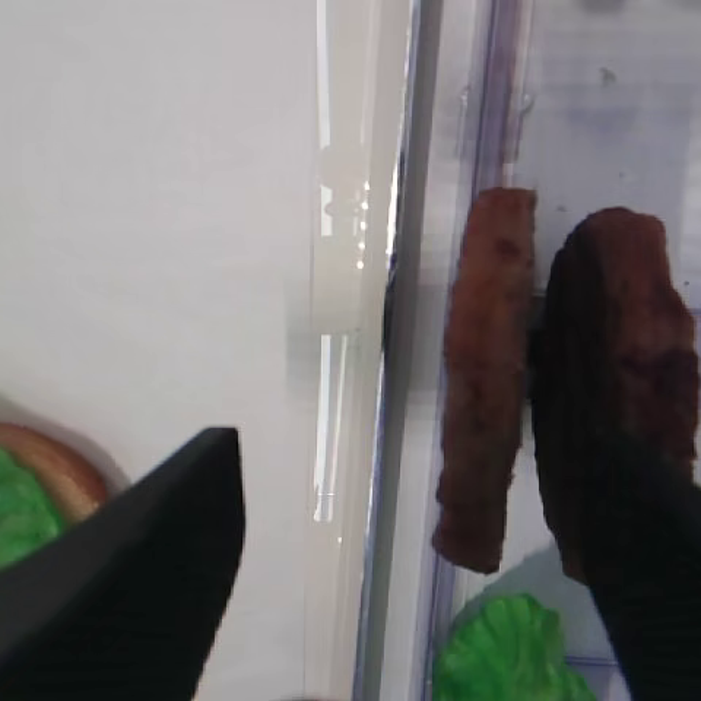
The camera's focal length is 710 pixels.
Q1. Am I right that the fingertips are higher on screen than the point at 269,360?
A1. No.

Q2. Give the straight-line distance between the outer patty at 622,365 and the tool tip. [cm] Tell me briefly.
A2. Looks like 4.7 centimeters.

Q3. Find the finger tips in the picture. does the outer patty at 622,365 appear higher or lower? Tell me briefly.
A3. The outer patty at 622,365 is higher in the picture.

